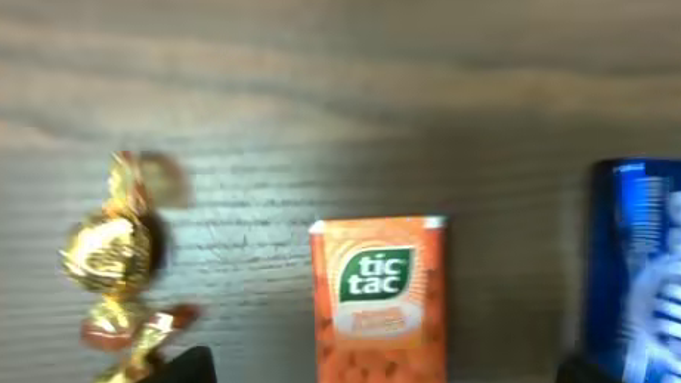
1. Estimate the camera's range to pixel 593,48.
~15.9 cm
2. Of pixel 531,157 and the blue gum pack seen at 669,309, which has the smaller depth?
The blue gum pack seen at 669,309
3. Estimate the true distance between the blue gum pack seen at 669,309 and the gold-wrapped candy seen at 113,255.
~15.9 cm
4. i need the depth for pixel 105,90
~15.8 cm
